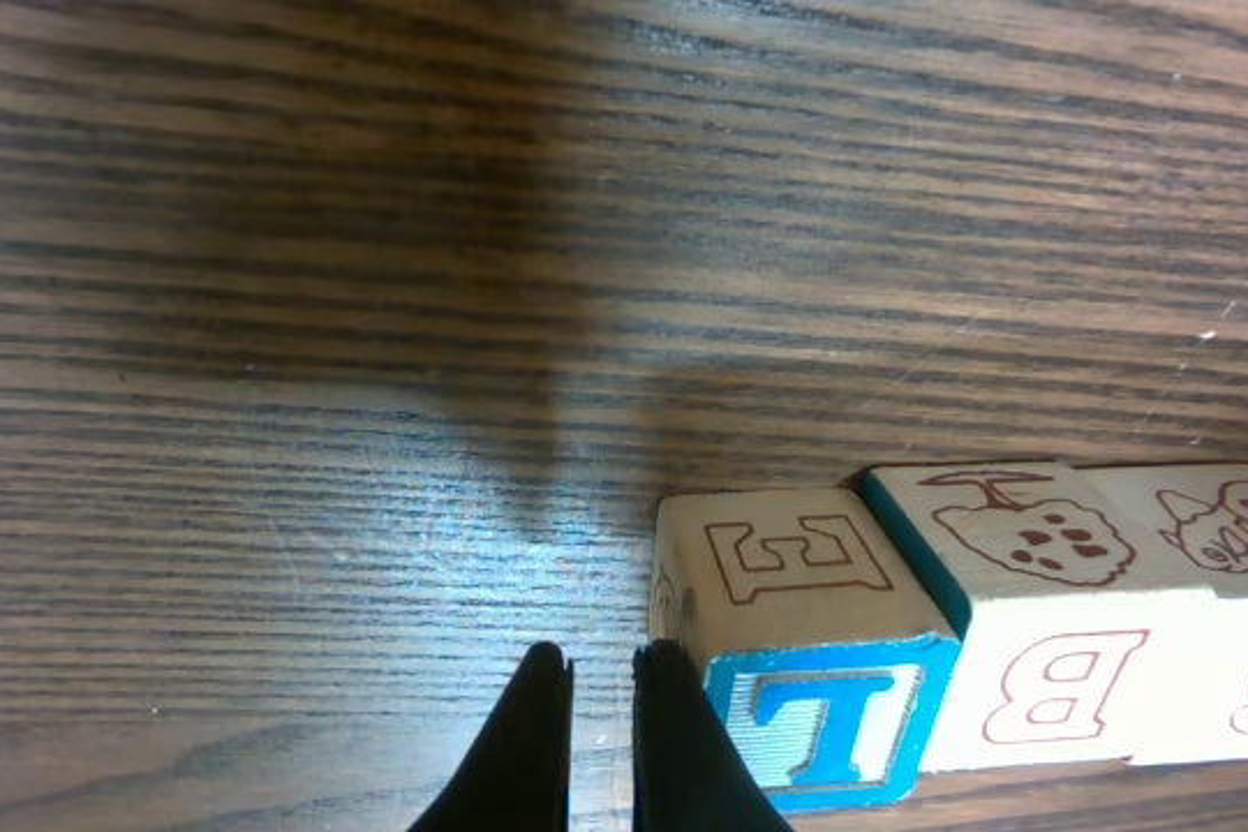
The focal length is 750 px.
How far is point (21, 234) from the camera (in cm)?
8.2
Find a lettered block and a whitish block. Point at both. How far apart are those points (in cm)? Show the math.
Lettered block: pixel (803, 615), depth: about 8.7 cm
Whitish block: pixel (1239, 518), depth: about 10.0 cm
Offset across the image: about 6.4 cm
Depth offset = 10.0 - 8.7 = 1.3 cm
Total distance = sqrt(offset across the image^2 + depth offset^2) = sqrt(6.4^2 + 1.3^2) = 6.5 cm
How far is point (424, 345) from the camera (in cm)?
9.3
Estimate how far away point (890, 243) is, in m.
0.092
